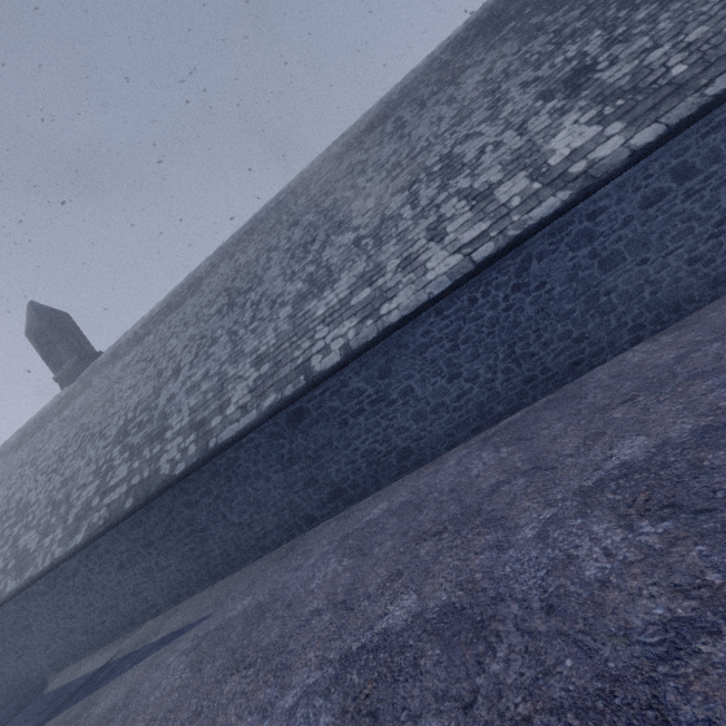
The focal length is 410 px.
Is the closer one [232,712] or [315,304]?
[232,712]

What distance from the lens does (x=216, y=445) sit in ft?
31.5

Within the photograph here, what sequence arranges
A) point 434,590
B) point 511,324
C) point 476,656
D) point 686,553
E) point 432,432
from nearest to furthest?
point 686,553, point 476,656, point 434,590, point 511,324, point 432,432

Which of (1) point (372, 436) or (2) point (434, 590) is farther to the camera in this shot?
(1) point (372, 436)

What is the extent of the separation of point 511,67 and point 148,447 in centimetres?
1355

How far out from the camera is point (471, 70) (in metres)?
11.3

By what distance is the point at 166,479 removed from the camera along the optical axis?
10129 mm

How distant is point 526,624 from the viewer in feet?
11.8

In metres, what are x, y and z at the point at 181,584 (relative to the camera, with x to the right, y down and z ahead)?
(-4.85, 5.92, 10.77)

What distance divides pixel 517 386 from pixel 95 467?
41.9 ft

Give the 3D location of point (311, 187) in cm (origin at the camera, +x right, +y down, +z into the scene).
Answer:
(-173, -582, 1387)

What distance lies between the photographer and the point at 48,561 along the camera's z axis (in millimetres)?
11516

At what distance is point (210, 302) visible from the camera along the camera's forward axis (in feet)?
46.2

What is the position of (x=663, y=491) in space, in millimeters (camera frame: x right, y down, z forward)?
(2905, 1243, 4044)

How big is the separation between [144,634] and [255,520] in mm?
4388

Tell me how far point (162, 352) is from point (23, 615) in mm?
9049

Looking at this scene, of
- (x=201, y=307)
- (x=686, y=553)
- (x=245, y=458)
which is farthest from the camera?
(x=201, y=307)

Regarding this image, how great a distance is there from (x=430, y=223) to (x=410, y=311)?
233 cm

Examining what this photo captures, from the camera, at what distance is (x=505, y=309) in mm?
8020

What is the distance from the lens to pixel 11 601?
12.3 meters

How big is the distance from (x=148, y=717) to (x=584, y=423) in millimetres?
8126

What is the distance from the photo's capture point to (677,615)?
2.90 meters

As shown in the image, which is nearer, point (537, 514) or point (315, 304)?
point (537, 514)
